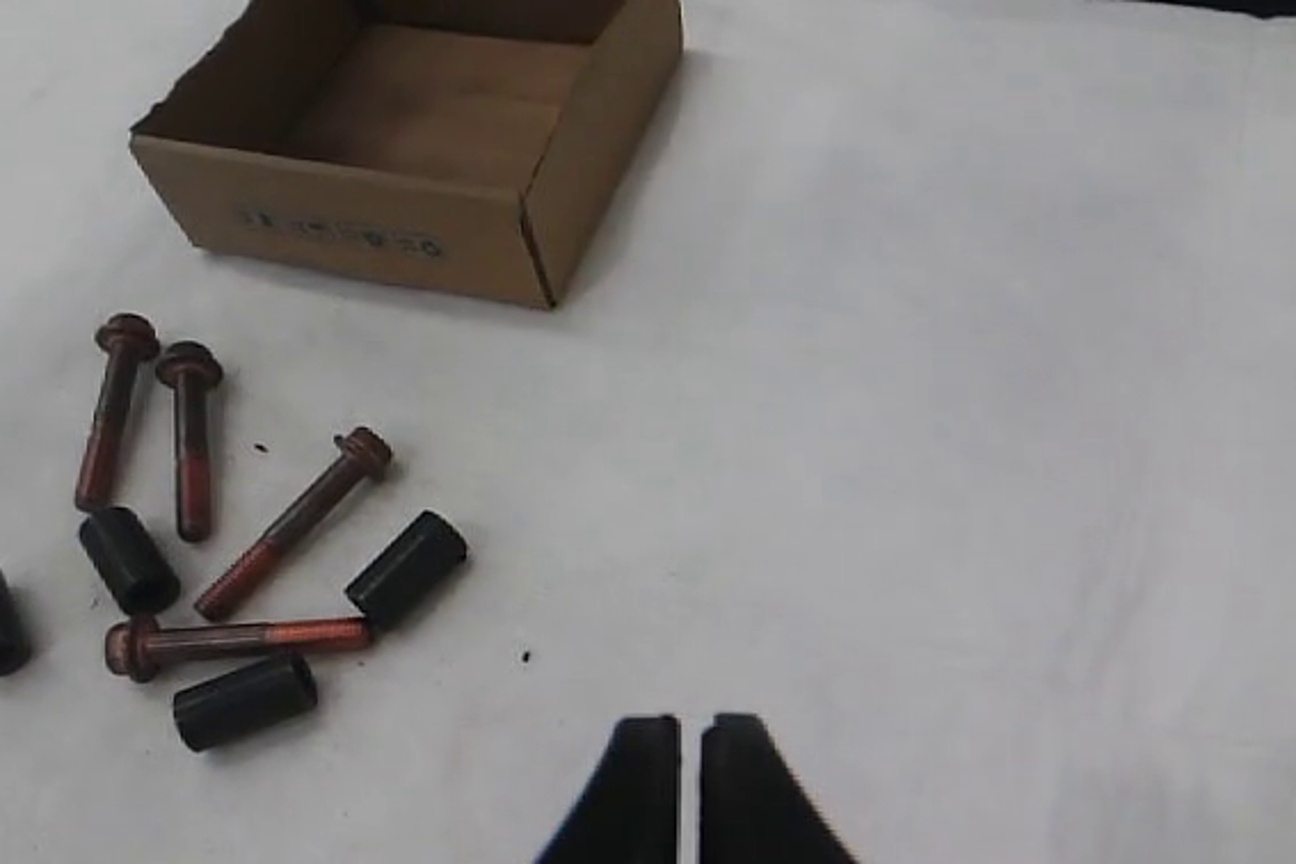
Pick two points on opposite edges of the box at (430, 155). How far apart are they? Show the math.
Physical span ≈ 17.0 cm
Opposite edges: (136, 155), (632, 155)
Span in pixels = 632 − 136 = 496 px
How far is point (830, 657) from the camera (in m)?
0.305
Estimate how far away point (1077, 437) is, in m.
0.334
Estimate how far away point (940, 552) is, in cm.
31.8
